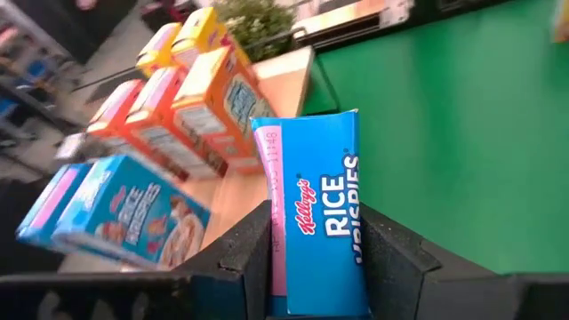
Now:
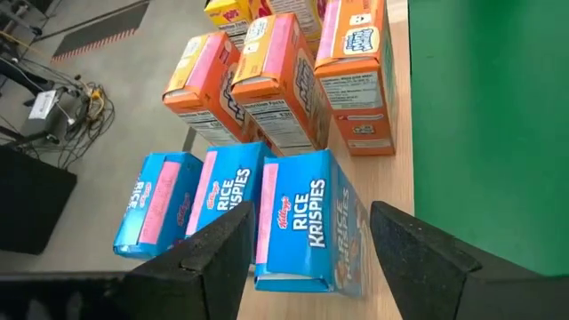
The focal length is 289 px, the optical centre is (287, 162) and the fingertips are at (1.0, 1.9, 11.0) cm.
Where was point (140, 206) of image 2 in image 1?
[40, 202]
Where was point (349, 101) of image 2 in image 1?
[204, 127]
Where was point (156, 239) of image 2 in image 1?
[43, 224]
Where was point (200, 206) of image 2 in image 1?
[73, 198]
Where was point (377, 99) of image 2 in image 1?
[220, 125]
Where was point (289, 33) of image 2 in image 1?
[172, 79]
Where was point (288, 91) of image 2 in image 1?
[165, 120]
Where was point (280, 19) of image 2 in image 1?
[169, 69]
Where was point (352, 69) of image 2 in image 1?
[190, 103]
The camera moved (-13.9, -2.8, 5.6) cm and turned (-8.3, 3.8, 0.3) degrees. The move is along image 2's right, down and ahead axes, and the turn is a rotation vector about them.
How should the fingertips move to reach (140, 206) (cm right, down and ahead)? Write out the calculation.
Match in image 1: (40, 202)
Lens distortion: small
Without the rotation = (40, 202) rotated by (8.3, -3.8, -0.3) degrees = (8, 162)
Disparity in x = 8 − 140 = -132 px
Pixels from centre = 8 − 287 = -279 px
Depth = (focal length × move right − pixels from centre × move ahead) ÷ disparity = (289 × (-13.9) − (-279) × 5.6) ÷ (-132) = (-4017.1 − (-1562.4)) ÷ (-132) = -2454.7 ÷ (-132) = 18.6 cm
Right of the camera = (x − centre x) × depth ÷ focal length = (140 − 287) × 18.6 ÷ 289 = -9.5 cm
Down from the camera = (y − centre y) × depth ÷ focal length = (206 − 162) × 18.6 ÷ 289 = 2.8 cm
From the fingertips = (right, down, depth) − fingertips = (-9.5, 2.8, 18.6) − (1.0, 1.9, 11.0) = (-10.5, 0.9, 7.6) cm
Between the fingers? no
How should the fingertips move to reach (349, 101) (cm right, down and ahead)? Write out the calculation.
Match in image 1: (204, 127)
Lens distortion: small
Without the rotation = (204, 127) rotated by (8.3, -3.8, -0.3) degrees = (180, 83)
Disparity in x = 180 − 349 = -169 px
Pixels from centre = 180 − 287 = -107 px
Depth = (focal length × move right − pixels from centre × move ahead) ÷ disparity = (289 × (-13.9) − (-107) × 5.6) ÷ (-169) = (-4017.1 − (-599.2)) ÷ (-169) = -3417.9 ÷ (-169) = 20.2 cm
Right of the camera = (x − centre x) × depth ÷ focal length = (349 − 287) × 20.2 ÷ 289 = 4.3 cm
Down from the camera = (y − centre y) × depth ÷ focal length = (101 − 162) × 20.2 ÷ 289 = -4.3 cm
From the fingertips = (right, down, depth) − fingertips = (4.3, -4.3, 20.2) − (1.0, 1.9, 11.0) = (3.3, -6.2, 9.2) cm
Between the fingers? no
